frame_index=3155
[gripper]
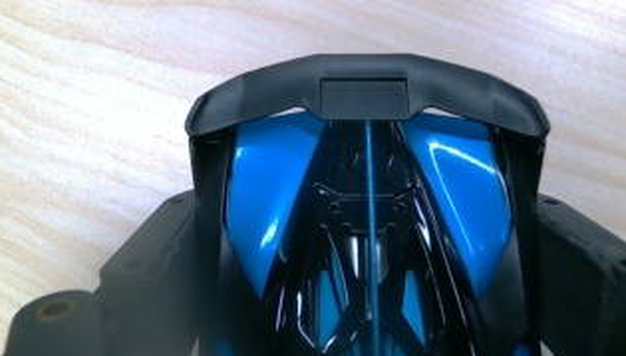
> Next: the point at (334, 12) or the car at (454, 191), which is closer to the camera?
The nearer one is the car at (454, 191).
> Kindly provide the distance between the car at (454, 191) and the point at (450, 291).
About 17 millimeters.
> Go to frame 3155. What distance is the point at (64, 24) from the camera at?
Depth: 135 millimeters.
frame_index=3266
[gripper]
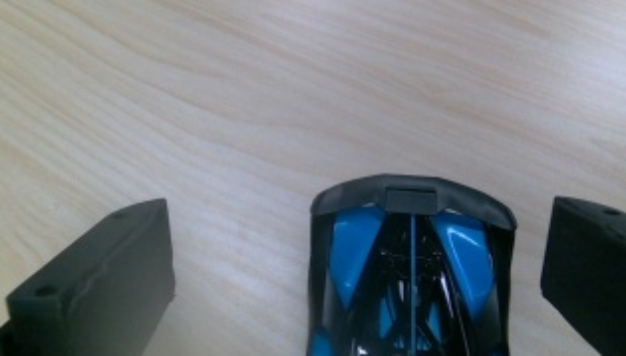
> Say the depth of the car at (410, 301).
The camera is 129 millimeters from the car at (410, 301).
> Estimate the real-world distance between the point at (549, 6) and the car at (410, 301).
~196 millimeters
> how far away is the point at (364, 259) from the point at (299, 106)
Roughly 98 millimeters in a straight line.
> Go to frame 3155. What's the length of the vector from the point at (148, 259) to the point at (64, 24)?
Just about 104 millimeters.
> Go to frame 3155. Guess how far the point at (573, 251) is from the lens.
Estimated at 70 millimeters.
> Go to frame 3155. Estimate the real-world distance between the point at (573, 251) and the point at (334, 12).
It comes to 95 millimeters.
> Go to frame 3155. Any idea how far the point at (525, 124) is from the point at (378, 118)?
My estimate is 26 millimeters.
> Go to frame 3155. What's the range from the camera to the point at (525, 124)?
75 millimeters, roughly.
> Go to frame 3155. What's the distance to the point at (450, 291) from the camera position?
The camera is 72 millimeters from the point at (450, 291).
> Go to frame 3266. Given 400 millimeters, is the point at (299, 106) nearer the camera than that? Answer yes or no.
Yes
